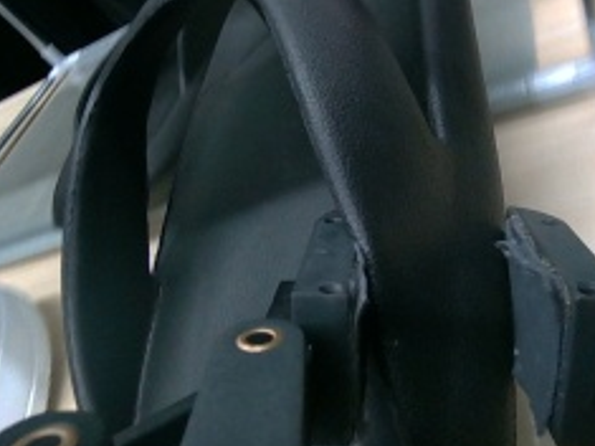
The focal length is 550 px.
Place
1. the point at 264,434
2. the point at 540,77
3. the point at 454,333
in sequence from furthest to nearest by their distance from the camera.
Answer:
the point at 540,77 > the point at 454,333 > the point at 264,434

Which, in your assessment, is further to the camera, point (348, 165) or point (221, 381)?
point (348, 165)

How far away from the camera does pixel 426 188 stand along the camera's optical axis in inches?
3.50

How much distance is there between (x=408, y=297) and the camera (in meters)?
0.082

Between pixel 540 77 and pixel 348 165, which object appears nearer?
pixel 348 165

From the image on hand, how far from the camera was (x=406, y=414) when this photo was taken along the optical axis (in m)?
0.077

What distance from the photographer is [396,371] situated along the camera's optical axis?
78 millimetres

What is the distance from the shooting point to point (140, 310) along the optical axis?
193mm

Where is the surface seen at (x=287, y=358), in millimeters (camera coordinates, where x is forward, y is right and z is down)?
(65, -1, 16)

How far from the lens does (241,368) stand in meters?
0.064

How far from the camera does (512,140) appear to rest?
187 millimetres

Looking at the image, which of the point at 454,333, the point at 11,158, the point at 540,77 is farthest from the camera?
the point at 11,158

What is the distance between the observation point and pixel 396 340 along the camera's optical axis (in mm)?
79

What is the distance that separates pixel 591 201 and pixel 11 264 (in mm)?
324

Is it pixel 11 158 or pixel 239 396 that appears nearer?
pixel 239 396

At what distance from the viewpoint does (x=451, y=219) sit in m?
0.090

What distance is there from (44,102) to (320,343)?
21.09 inches

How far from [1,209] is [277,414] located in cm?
41.3

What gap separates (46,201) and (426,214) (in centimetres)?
34.0

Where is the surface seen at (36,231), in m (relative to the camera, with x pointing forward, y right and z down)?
(0.355, -0.151, 0.005)

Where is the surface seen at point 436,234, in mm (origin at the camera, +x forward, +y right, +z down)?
(87, 23, 2)

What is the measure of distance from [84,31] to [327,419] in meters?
1.760
